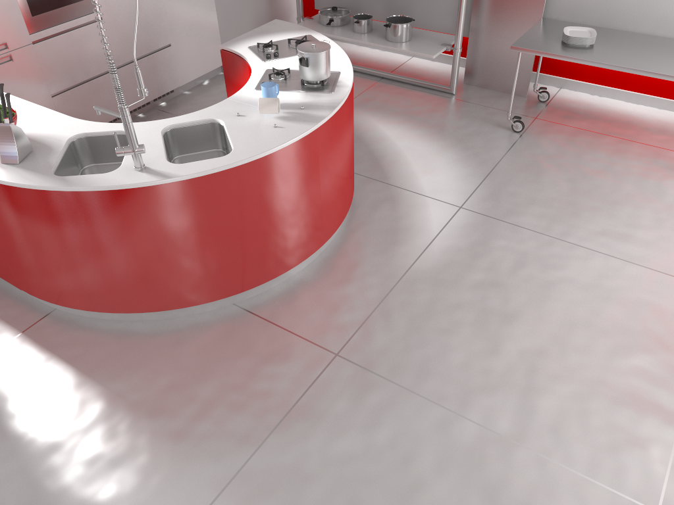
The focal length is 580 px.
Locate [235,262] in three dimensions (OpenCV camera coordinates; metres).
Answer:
(-0.53, 0.05, 3.02)

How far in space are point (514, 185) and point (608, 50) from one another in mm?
1186

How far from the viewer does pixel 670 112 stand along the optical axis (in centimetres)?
485

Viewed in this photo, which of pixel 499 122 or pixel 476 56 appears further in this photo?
pixel 476 56

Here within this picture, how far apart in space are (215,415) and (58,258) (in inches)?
43.1

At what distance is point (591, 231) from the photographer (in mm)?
3647

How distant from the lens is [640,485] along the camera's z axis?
93.0 inches

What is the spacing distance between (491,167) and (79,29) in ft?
10.4

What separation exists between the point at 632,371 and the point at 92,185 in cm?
266

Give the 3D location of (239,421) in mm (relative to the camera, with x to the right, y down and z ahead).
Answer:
(-442, 767, 2641)

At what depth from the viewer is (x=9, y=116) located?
8.75ft

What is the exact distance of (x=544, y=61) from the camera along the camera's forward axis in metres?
5.24

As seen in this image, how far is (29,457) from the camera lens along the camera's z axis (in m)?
2.53

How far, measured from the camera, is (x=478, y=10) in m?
4.95

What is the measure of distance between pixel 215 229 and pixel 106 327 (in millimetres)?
861

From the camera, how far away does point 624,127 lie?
4.68 meters

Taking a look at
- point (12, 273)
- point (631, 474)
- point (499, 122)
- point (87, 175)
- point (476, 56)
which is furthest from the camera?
point (476, 56)

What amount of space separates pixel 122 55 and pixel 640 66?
151 inches

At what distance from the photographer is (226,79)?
13.1 feet

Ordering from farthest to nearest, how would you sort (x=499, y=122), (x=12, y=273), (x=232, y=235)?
(x=499, y=122) > (x=12, y=273) > (x=232, y=235)

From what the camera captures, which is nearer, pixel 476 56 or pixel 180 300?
pixel 180 300

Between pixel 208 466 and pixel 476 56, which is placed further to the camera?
pixel 476 56

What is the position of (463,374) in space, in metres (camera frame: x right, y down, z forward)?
(0.61, 0.59, 2.81)
